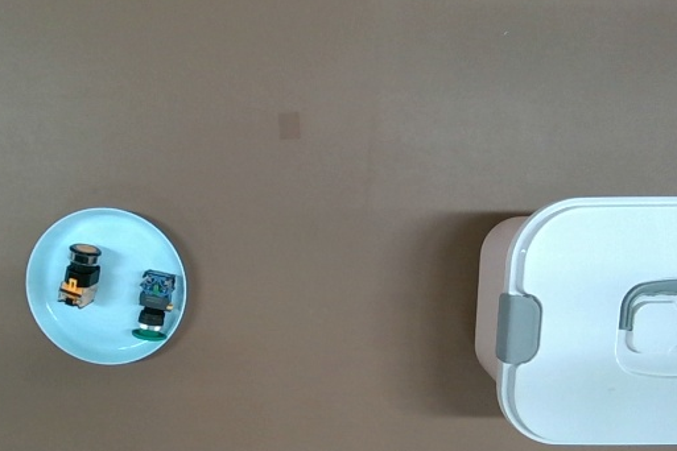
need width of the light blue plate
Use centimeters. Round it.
Approx. 18cm
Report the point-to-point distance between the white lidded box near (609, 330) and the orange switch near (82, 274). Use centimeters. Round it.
Approx. 54cm
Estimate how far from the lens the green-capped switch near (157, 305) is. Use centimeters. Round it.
Approx. 58cm
